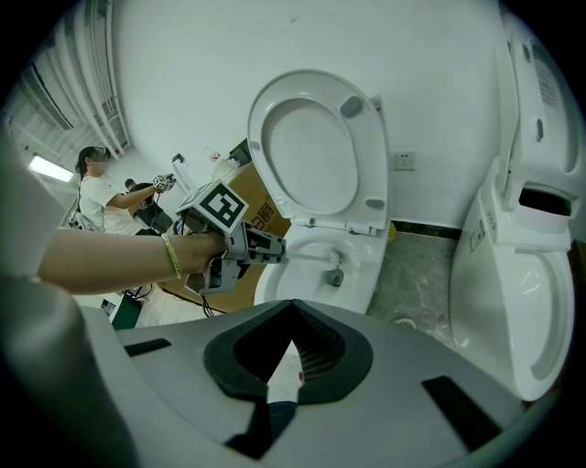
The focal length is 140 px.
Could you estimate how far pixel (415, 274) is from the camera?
21.1 inches
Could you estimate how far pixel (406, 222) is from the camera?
24.5 inches
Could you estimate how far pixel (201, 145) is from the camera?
34.8 inches
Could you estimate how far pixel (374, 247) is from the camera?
13.8 inches
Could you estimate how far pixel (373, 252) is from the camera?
13.6 inches
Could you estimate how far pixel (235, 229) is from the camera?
7.4 inches
